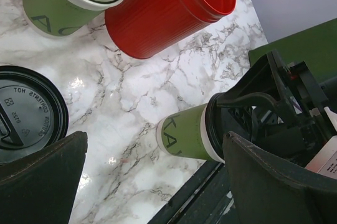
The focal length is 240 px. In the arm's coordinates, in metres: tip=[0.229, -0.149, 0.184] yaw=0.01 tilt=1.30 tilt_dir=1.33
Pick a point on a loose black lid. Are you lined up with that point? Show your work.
Loose black lid: at (10, 116)
Where the gripper would land if lowered straight down: (56, 160)
Error right in the image: about -0.058 m
Error up in the image: about 0.032 m
Image right, in the arm's axes = (cos(yaw), sin(yaw)) = (cos(0.01), sin(0.01)) = (1.000, 0.010)
Image up, in the arm's axes = (-sin(yaw), cos(yaw)) = (-0.010, 1.000)
Move = error right * image right + error up * image up = -0.058 * (1.000, 0.010) + 0.032 * (-0.010, 1.000) = (-0.058, 0.031) m
New position = tip + move = (0.229, -0.149) + (-0.058, 0.031) = (0.171, -0.118) m
Distance to move = sqrt((-0.058)^2 + 0.031^2) = 0.066 m
Lined up (within 0.02 m)? 0.066 >= 0.02, so no
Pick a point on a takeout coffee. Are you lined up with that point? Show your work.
Takeout coffee: at (184, 135)
Where the gripper would land if lowered straight down: (56, 160)
Error right in the image: about 0.136 m
Error up in the image: about 0.036 m
Image right, in the arm's axes = (cos(yaw), sin(yaw)) = (cos(0.01), sin(0.01)) = (1.000, 0.010)
Image up, in the arm's axes = (-sin(yaw), cos(yaw)) = (-0.010, 1.000)
Move = error right * image right + error up * image up = 0.136 * (1.000, 0.010) + 0.036 * (-0.010, 1.000) = (0.136, 0.037) m
New position = tip + move = (0.229, -0.149) + (0.136, 0.037) = (0.365, -0.112) m
Distance to move = sqrt(0.136^2 + 0.037^2) = 0.141 m
Lined up (within 0.02 m)? 0.141 >= 0.02, so no
